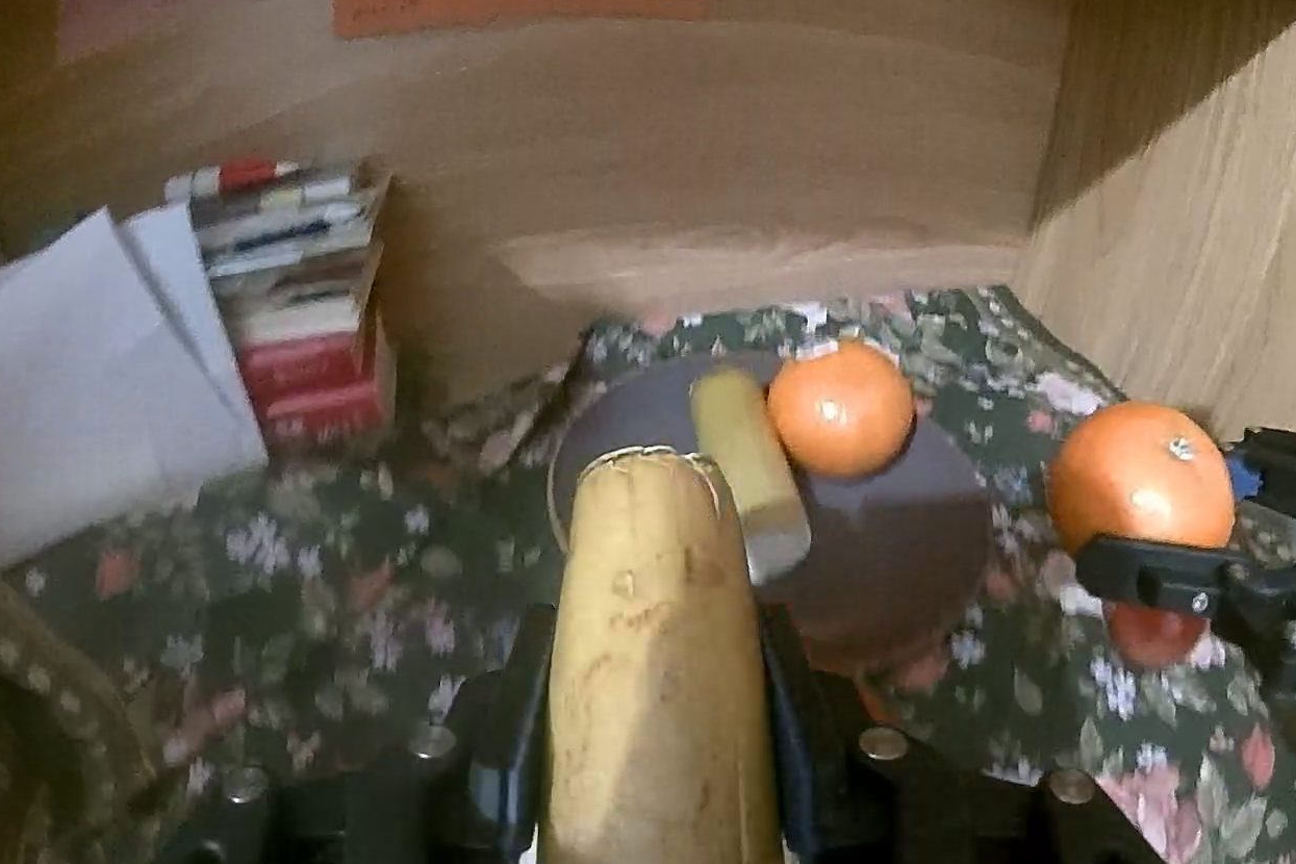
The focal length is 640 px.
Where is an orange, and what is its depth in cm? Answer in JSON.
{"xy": [842, 409], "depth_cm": 26.8}
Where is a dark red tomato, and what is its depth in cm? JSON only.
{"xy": [1154, 639], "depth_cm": 19.4}
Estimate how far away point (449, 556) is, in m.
0.255
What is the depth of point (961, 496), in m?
0.275
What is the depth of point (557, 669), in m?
0.091
